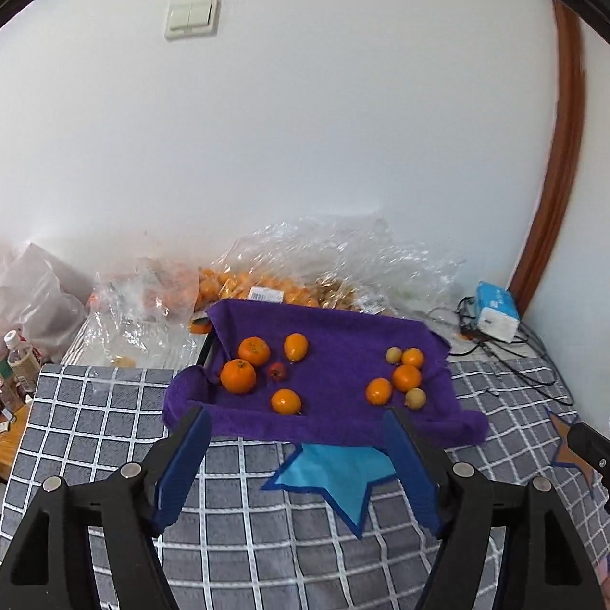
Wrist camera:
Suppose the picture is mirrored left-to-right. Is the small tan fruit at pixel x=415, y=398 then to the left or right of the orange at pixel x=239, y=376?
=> Left.
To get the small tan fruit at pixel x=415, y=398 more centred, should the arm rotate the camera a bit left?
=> No.
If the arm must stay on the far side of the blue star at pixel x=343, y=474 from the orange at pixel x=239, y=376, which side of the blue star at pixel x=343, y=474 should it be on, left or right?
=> Right.
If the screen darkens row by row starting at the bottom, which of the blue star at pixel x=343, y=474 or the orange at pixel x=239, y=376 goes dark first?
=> The blue star.
